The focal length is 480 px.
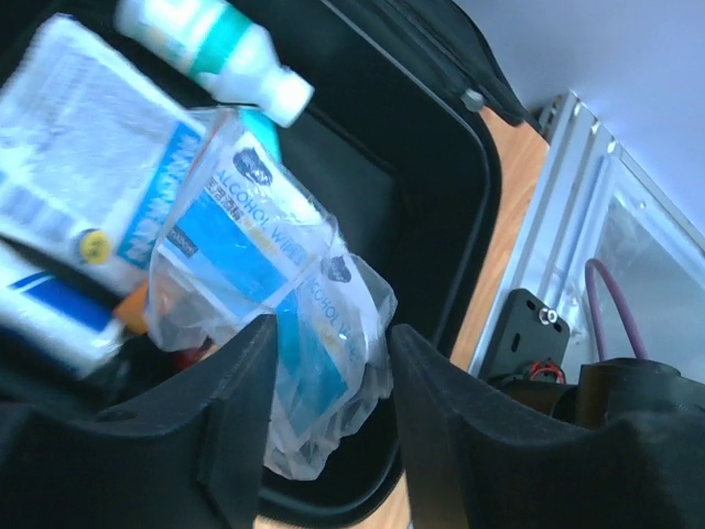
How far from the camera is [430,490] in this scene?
0.285 ft

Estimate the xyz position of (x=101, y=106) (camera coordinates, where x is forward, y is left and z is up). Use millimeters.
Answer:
(199, 108, 68)

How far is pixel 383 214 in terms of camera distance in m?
0.328

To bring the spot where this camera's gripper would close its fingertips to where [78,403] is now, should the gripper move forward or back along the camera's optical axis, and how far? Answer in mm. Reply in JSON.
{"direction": "forward", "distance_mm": 32}

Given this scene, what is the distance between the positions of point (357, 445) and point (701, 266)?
0.503m

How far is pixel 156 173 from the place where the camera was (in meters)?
0.215

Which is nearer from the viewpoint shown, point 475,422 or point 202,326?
point 475,422

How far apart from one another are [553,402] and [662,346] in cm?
25.8

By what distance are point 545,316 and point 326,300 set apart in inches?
11.59

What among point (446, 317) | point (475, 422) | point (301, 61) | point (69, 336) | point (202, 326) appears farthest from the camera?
point (301, 61)

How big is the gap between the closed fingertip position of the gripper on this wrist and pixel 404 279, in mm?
149

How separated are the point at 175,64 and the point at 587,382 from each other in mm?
280

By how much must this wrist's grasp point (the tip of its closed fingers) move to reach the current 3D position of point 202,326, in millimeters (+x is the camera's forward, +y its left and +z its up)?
(12, 45, -1)

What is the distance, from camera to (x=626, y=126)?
0.476 m

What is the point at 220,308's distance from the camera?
0.153 metres

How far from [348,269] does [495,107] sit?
173 mm

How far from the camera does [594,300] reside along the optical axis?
426 millimetres

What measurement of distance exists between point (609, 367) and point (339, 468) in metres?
0.154

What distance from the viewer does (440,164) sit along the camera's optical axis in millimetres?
301

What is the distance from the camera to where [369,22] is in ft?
0.796

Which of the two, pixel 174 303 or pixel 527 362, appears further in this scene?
pixel 527 362

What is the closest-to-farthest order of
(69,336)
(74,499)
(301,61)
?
(74,499) → (69,336) → (301,61)

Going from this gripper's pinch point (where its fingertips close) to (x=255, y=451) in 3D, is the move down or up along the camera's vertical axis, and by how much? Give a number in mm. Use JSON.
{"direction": "down", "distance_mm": 25}

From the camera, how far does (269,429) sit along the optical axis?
0.137m

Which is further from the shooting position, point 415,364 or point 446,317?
point 446,317

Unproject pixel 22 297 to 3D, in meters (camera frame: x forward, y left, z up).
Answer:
(0.188, 0.135, -0.013)

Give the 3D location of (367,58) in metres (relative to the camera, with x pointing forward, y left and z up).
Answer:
(0.255, -0.008, 0.110)
